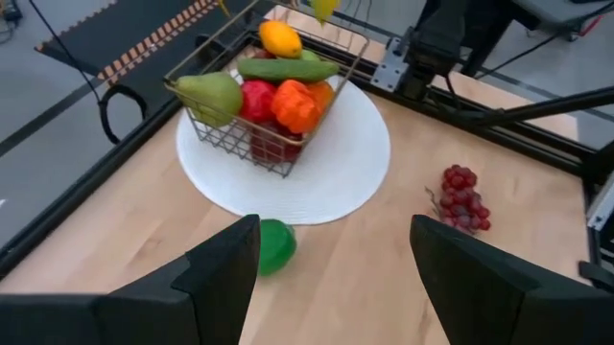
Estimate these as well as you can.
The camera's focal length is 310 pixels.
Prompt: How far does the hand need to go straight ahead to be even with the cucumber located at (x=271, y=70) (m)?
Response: Approx. 0.423 metres.

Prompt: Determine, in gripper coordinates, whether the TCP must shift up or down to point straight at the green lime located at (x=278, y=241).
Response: The gripper should go down.

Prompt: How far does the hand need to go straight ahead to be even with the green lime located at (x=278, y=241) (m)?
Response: Approx. 0.237 metres.

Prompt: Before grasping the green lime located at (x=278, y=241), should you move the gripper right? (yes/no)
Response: no

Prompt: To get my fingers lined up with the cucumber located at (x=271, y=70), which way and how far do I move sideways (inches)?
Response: Should be 2.8 inches to the left.

